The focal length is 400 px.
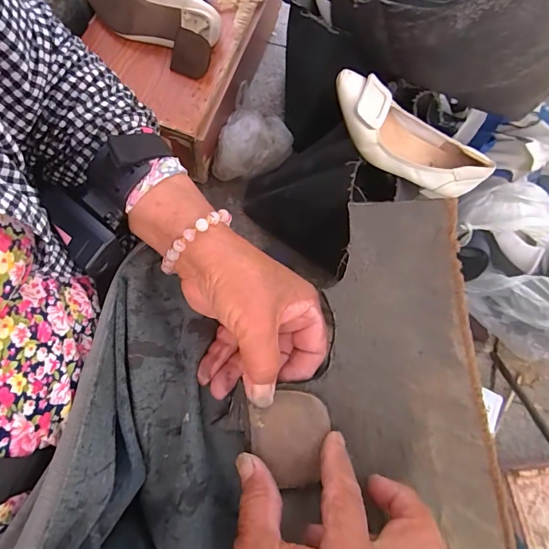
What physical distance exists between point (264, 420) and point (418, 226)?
0.520 ft

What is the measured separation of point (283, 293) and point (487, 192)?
517 mm

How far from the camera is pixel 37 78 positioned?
0.738 ft

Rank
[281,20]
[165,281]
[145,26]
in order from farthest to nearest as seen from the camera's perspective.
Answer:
1. [281,20]
2. [145,26]
3. [165,281]

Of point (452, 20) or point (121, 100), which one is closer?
point (121, 100)

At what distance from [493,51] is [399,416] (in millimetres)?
434

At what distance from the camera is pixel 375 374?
0.924 ft

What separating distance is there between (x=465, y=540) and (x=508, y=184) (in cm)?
54.3

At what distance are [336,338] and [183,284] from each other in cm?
10.8

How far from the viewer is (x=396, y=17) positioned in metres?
0.44

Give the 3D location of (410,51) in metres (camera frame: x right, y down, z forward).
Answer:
(0.164, -0.273, 0.492)

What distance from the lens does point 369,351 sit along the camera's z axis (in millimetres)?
281

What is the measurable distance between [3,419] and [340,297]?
206mm

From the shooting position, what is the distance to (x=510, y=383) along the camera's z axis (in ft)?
2.29

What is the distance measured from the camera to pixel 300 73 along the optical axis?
0.64m

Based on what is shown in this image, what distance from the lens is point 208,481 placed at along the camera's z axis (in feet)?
0.90

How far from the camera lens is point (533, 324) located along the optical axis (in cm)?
65.7

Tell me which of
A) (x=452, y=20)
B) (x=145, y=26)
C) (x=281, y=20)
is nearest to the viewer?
(x=452, y=20)

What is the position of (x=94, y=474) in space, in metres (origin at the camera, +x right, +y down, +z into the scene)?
(-0.105, 0.115, 0.236)

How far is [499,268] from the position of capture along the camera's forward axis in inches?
24.73

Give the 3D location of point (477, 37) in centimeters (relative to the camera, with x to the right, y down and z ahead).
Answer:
(22.3, -26.4, 45.5)

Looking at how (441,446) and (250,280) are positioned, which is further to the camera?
(441,446)

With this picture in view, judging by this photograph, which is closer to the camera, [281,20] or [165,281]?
[165,281]
